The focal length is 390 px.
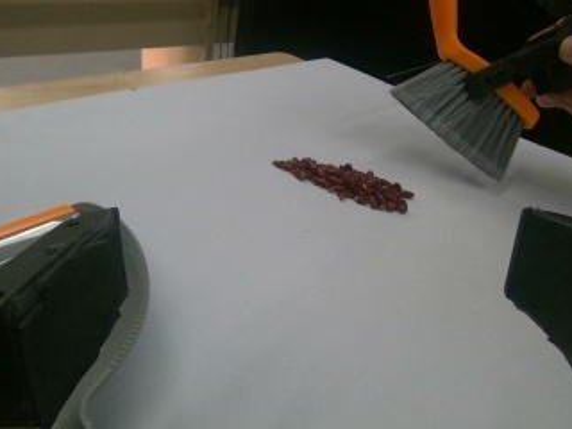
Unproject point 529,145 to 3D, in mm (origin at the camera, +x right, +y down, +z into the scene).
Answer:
(350, -99, 564)

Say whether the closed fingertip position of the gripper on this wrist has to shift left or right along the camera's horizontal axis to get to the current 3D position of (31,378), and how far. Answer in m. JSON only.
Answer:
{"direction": "left", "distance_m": 0.045}

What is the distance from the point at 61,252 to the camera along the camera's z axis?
0.067 meters

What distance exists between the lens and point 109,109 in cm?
38.6

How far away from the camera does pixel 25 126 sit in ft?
1.081

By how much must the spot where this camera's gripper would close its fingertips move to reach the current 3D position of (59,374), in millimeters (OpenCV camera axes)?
(-45, 21, -49)

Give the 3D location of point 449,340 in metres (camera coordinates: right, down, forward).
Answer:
(0.098, 0.076, 0.236)

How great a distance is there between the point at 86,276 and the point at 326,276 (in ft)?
0.657

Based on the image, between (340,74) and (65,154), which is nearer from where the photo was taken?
(65,154)

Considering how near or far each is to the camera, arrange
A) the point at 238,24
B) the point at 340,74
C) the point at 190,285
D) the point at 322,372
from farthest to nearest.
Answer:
the point at 238,24, the point at 340,74, the point at 190,285, the point at 322,372

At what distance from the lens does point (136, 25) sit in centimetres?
148.0

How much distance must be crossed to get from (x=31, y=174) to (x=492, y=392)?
0.332 meters

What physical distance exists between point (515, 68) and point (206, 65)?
426mm

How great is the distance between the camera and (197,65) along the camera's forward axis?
0.595m

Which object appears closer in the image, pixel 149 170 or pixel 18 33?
pixel 149 170

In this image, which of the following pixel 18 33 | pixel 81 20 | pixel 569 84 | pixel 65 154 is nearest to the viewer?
pixel 65 154

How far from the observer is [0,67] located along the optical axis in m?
1.229

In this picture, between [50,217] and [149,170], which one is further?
[149,170]

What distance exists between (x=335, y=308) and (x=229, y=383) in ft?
0.266

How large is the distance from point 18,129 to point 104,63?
4.459 feet

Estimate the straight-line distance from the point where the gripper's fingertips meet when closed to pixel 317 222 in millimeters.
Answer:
193

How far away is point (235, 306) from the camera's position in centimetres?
22.2

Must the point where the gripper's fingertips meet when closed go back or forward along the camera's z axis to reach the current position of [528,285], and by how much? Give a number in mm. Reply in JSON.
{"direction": "back", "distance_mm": 27}

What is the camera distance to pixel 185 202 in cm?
28.9

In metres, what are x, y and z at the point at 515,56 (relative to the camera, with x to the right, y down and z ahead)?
(0.209, -0.144, 0.356)

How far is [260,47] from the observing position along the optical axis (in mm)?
1413

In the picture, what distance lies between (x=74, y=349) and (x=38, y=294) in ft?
0.047
